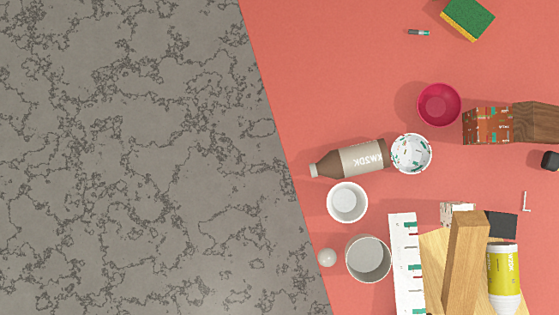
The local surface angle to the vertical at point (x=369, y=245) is 90°.
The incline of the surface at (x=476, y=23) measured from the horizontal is 0°.
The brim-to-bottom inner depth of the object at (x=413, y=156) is 0.03 m.
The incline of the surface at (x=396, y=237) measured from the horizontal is 10°.
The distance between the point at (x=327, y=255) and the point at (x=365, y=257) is 0.09 m.
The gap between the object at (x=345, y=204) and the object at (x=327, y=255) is 0.07 m.
